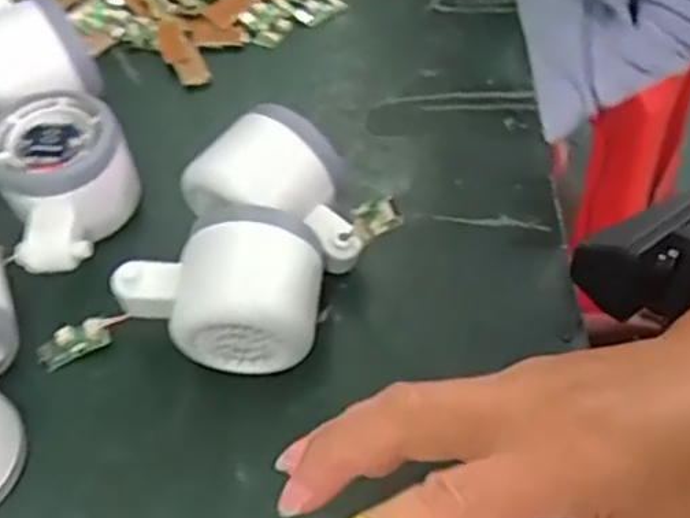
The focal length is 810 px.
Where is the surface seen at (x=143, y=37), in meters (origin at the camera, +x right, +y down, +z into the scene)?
(-0.119, -0.130, 0.485)

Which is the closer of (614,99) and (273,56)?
(273,56)

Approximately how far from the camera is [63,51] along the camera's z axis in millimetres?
419

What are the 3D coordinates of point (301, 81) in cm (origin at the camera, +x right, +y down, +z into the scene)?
(-2.4, -10.2, 46.6)

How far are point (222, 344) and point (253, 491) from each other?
6.2cm

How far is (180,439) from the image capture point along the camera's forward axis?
34.8cm

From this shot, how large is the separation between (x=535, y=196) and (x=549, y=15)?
36.8 cm

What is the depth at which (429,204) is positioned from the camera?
408mm

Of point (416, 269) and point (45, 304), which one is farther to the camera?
point (416, 269)

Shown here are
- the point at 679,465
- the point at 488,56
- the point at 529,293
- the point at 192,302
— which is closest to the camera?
the point at 679,465

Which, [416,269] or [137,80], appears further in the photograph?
[137,80]

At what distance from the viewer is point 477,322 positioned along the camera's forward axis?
0.43 m

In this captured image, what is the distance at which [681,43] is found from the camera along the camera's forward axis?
759mm

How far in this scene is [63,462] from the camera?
13.64 inches

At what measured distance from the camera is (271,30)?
484mm

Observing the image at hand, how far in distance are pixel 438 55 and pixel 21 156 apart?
0.763 ft

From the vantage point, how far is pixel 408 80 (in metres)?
0.47

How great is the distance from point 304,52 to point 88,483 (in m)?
0.27

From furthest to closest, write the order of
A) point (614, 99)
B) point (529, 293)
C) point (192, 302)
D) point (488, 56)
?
point (614, 99) → point (488, 56) → point (529, 293) → point (192, 302)

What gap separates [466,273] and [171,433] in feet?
0.55

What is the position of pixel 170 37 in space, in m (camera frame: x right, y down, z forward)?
(-0.101, -0.129, 0.479)

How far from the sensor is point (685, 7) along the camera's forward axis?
2.434 ft

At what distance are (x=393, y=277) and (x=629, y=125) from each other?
553mm
